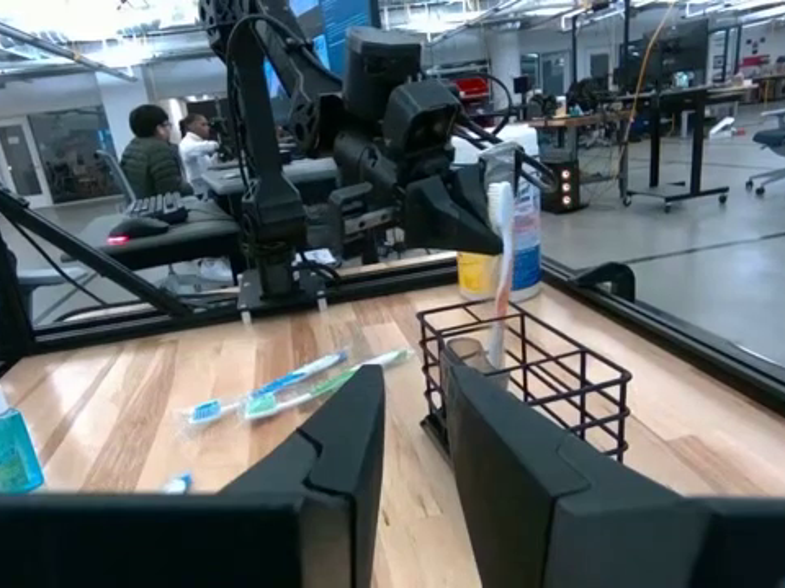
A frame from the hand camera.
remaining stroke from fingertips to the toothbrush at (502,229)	0.274 meters
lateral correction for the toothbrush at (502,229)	right
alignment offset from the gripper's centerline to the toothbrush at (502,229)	0.086 meters to the right, 0.032 meters down
